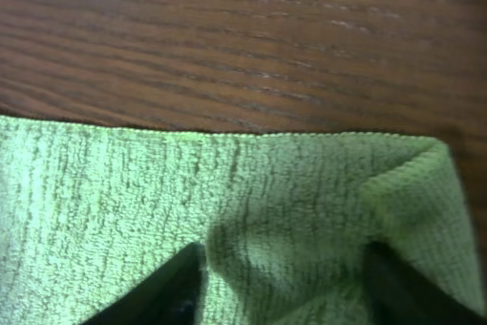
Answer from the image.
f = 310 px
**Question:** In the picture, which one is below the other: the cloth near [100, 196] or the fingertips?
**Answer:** the fingertips

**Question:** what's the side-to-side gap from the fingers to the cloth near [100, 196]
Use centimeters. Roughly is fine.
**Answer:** 7 to the left

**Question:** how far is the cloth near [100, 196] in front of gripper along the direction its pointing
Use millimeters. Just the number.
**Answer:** 29

